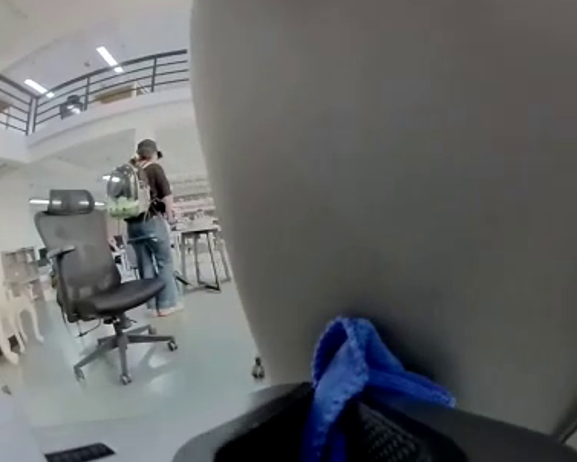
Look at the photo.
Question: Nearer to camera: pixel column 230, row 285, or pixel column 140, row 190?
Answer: pixel column 140, row 190

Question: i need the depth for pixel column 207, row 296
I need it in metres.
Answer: ~2.56 m

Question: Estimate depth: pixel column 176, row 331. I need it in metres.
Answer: ~1.70 m

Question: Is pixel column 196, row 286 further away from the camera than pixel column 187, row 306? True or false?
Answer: true

